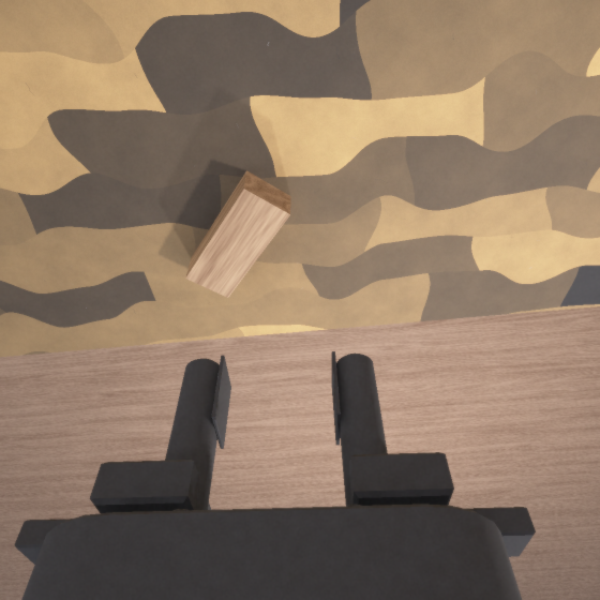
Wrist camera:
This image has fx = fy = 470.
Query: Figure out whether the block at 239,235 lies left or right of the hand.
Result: Left.
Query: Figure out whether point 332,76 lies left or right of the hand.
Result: Right.
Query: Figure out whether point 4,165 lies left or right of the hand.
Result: Left.
